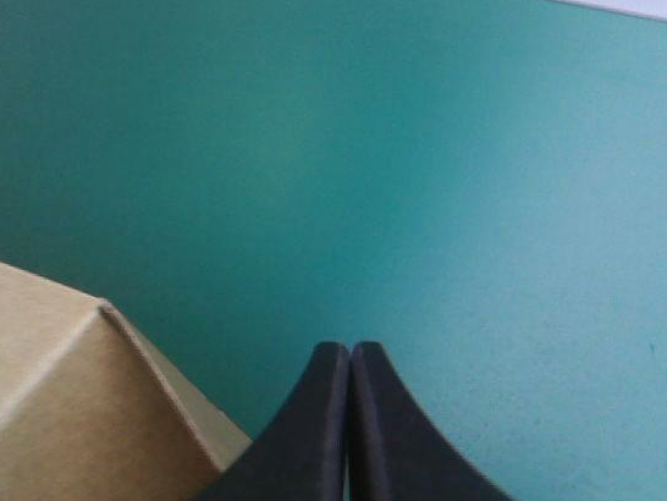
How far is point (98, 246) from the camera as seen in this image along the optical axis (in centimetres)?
43.1

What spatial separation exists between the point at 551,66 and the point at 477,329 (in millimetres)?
187

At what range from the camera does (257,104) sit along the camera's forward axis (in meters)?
0.45

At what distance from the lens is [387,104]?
418mm

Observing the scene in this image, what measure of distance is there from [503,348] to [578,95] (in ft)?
0.57

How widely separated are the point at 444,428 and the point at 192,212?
22.1 cm

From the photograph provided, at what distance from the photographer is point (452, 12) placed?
435 mm

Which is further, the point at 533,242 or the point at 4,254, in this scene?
the point at 4,254

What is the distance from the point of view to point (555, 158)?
14.67 inches

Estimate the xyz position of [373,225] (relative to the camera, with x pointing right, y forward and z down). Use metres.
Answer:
(0.026, 0.386, -0.016)

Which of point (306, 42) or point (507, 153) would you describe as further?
point (306, 42)

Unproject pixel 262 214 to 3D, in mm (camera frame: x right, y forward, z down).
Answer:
(-48, 409, -25)

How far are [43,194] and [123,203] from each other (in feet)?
0.23

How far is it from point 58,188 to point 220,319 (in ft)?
0.58

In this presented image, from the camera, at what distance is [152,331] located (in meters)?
0.39

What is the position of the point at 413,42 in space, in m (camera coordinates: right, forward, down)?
(0.058, 0.433, -0.151)

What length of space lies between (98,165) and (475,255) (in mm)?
288

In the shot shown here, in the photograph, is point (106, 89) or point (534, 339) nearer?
point (534, 339)

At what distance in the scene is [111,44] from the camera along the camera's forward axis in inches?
19.87

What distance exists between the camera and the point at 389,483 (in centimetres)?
7.4

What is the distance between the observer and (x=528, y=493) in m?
0.31
